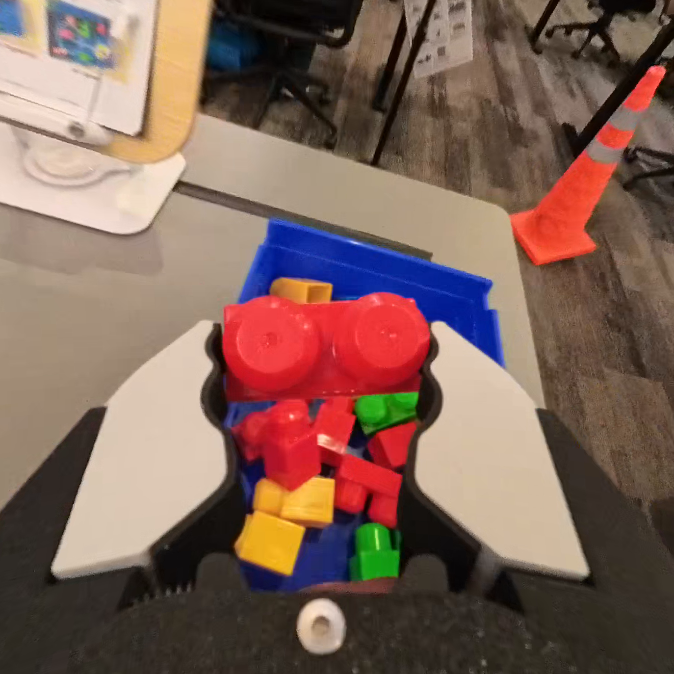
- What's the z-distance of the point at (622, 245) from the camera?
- 2089 mm
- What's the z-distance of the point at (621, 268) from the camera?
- 1963 mm
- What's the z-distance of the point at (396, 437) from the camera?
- 335 mm
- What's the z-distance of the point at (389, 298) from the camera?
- 115 mm
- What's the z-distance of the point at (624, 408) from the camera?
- 1458 mm
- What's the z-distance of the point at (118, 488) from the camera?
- 68 mm
